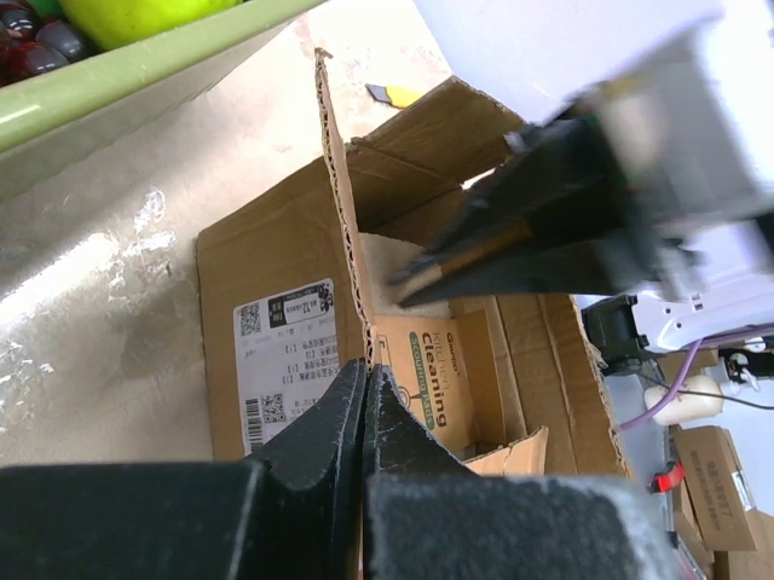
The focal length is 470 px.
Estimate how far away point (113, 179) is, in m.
0.27
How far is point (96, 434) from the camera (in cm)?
22.9
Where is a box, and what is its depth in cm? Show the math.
Pixel: (727, 514)
Edge pixels: (691, 496), (744, 480)
Size in pixels = √((744 - 691)² + (496 - 480)²) = 55 px
Physical size ≈ 12.4 cm
Distance = focal length × physical size / size in pixels = 470 × 12.4 / 55 = 106.0 cm
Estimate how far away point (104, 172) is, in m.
0.27
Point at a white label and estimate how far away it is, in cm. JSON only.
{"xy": [283, 331], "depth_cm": 20.8}
